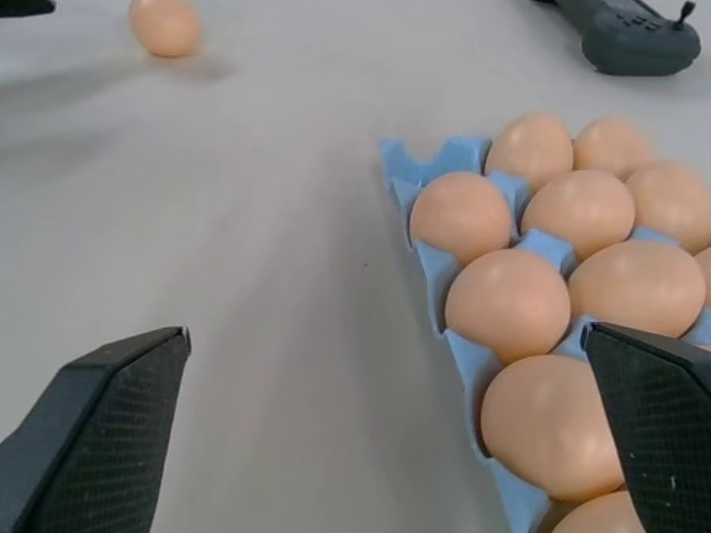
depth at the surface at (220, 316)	23 cm
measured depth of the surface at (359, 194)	30 cm
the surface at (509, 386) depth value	16 cm
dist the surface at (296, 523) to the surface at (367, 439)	4 cm
